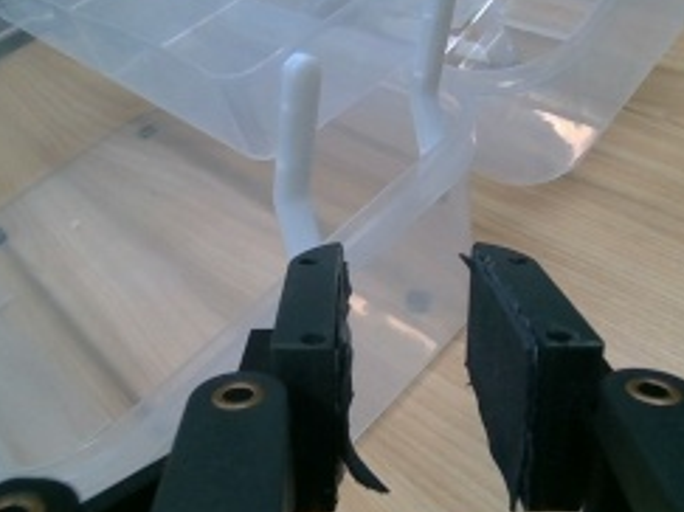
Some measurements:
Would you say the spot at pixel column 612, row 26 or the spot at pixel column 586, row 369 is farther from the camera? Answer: The spot at pixel column 612, row 26
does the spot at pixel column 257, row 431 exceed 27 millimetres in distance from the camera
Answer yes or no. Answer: Yes
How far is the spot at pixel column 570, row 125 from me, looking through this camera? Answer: Approx. 263 millimetres
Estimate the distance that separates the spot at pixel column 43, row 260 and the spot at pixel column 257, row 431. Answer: Approx. 347 millimetres
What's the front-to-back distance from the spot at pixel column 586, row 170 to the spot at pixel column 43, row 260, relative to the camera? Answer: Approx. 52 millimetres
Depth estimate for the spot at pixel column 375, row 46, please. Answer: Approx. 190 millimetres
